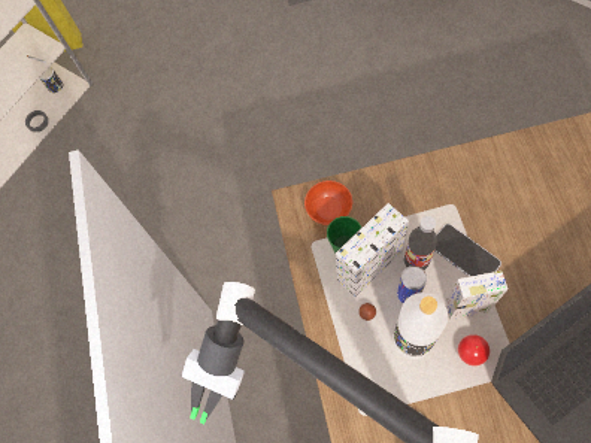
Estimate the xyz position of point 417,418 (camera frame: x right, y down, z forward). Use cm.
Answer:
(15.5, 25.1, 80.0)

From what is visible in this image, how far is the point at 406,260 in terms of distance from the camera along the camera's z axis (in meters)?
1.447

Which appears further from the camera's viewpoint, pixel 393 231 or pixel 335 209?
pixel 335 209

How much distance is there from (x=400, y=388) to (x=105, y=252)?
693 mm

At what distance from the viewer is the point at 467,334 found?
1.408 m

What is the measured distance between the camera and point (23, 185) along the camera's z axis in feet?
8.938

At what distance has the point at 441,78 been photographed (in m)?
2.755

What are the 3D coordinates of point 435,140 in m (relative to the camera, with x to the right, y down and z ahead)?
(0.577, -0.333, 2.643)

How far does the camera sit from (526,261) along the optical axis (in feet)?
4.797

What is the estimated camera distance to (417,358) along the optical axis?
138.9cm

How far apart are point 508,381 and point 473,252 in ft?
0.972

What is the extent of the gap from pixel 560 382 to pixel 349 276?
0.498 m

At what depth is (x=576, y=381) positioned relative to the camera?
134.2cm

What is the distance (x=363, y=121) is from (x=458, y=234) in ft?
4.272

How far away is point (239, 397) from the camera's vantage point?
7.574ft

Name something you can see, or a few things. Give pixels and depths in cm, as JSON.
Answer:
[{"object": "cup", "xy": [342, 231], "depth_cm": 149.9}, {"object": "phone", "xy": [464, 252], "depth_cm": 147.2}, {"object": "can", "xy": [411, 282], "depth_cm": 132.6}, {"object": "box", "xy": [475, 294], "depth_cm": 125.3}]

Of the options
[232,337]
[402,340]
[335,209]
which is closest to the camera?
[232,337]

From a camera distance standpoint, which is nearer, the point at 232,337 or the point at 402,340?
the point at 232,337
